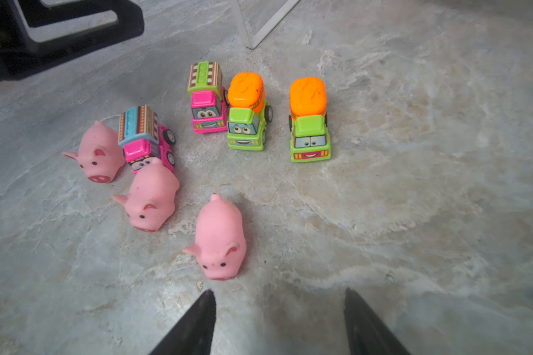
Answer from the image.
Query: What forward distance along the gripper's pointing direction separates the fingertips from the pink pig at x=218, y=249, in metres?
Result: 0.031 m ahead.
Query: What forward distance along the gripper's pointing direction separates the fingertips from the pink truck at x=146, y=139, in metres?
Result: 0.098 m ahead.
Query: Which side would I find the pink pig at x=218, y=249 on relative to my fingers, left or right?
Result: It's left for the pink pig at x=218, y=249.
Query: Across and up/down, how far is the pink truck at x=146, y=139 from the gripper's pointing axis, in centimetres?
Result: Shift 10.1 cm left and 4.4 cm up.
